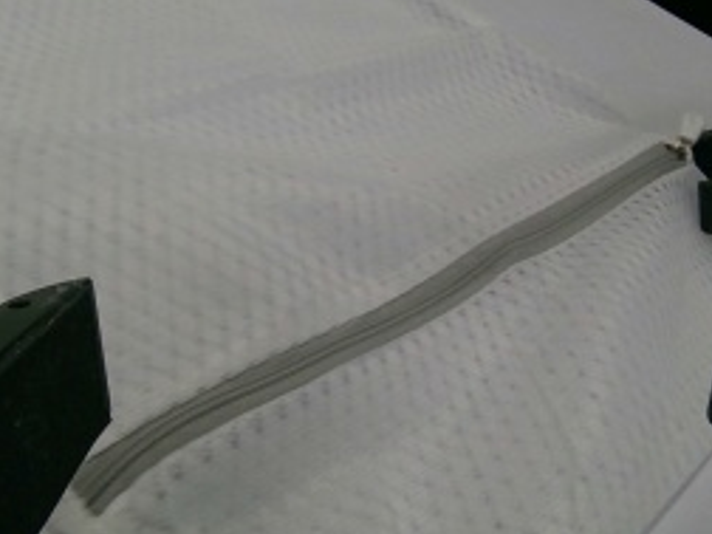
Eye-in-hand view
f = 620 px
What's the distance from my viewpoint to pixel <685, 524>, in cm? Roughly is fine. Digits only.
17
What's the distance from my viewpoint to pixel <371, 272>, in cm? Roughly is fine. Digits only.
20
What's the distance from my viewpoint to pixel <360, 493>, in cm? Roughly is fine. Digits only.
15
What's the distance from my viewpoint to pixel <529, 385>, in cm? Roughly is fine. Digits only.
19
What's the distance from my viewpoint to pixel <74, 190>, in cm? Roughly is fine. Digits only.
19
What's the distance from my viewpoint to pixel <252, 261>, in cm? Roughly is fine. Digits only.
19
